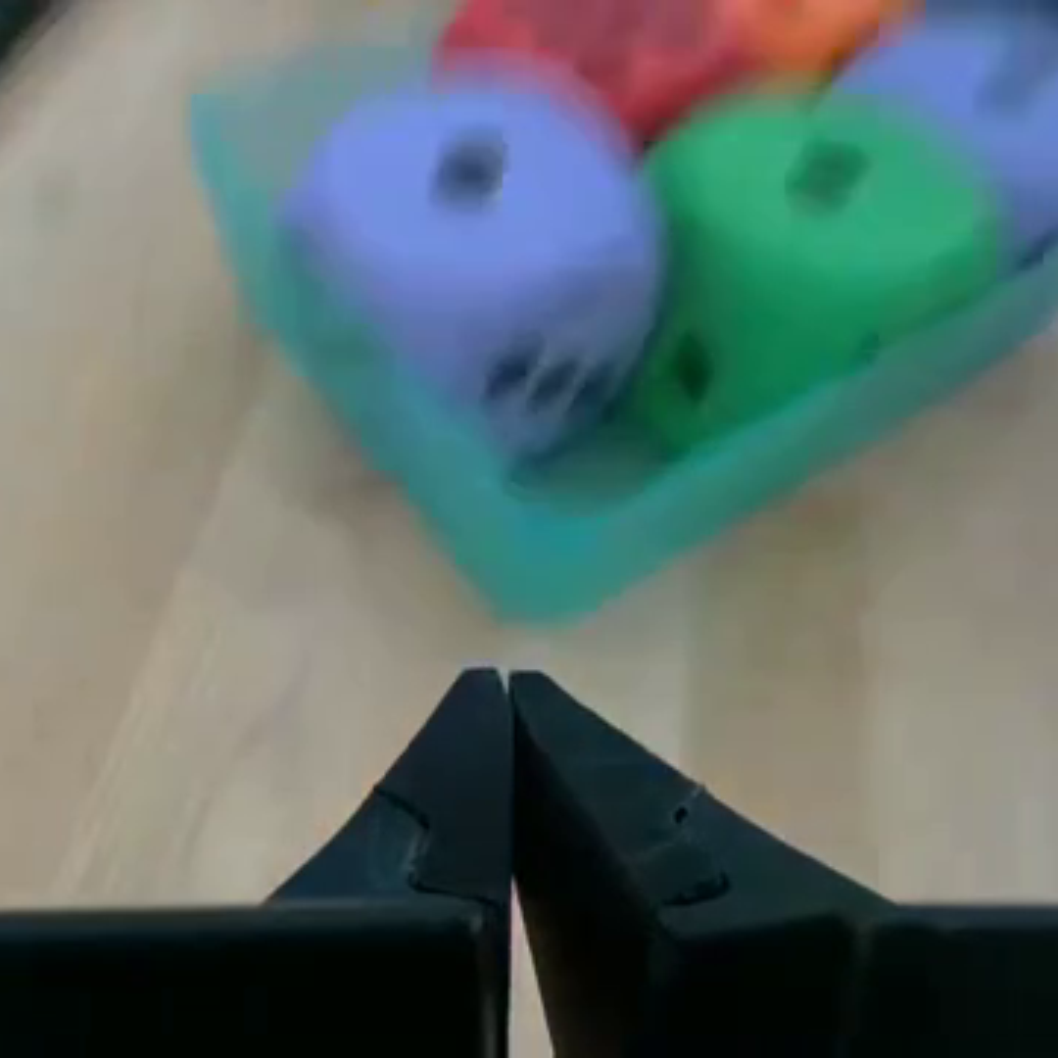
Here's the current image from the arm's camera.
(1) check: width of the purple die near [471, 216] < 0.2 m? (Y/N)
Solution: Y
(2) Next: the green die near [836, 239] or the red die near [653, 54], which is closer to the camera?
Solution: green die
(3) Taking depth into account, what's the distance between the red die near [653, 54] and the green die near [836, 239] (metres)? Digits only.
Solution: 0.085
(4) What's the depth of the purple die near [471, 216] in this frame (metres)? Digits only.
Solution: 0.220
